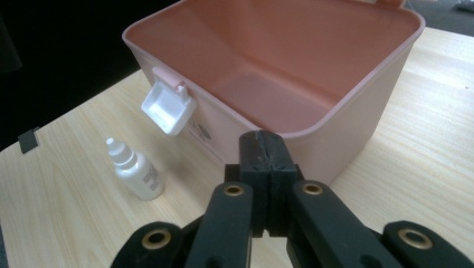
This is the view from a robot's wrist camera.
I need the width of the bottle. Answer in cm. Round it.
3 centimetres.

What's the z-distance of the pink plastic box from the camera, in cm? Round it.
31 centimetres.

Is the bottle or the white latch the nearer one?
The white latch.

